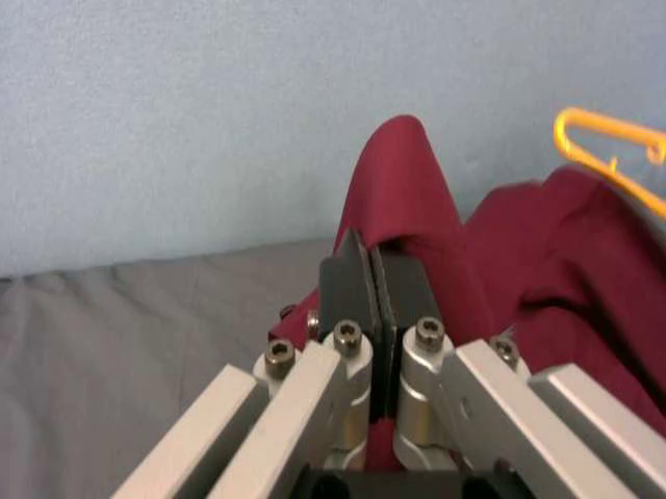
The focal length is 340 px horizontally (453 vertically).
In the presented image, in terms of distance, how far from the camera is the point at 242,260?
0.461 m

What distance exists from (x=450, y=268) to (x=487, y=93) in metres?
0.361

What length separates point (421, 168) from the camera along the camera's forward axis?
145 millimetres

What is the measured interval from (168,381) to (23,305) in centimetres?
20.8

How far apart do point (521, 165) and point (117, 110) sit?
535mm

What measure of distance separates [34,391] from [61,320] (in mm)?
73

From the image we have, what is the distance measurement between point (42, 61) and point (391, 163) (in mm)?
353

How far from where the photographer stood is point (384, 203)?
0.450 feet

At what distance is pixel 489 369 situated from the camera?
0.245ft

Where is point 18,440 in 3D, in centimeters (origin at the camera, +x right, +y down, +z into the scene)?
(-27.0, 12.4, 29.1)

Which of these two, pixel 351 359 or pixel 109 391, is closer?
pixel 351 359

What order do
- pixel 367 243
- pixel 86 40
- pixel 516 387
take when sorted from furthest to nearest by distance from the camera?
pixel 86 40 > pixel 367 243 > pixel 516 387

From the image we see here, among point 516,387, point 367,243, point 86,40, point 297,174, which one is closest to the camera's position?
point 516,387

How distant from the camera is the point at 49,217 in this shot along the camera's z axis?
1.299 feet

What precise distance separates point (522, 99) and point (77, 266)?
0.610 meters

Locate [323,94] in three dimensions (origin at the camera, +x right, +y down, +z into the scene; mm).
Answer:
(-8, -134, 385)

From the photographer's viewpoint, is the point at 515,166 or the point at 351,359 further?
the point at 515,166

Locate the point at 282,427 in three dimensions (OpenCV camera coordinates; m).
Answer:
(-0.009, 0.026, 0.065)

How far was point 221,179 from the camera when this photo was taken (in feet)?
1.367

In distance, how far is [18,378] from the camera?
1.073 ft

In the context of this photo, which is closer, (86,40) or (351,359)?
(351,359)

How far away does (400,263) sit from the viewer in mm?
122

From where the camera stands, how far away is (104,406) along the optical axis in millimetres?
313
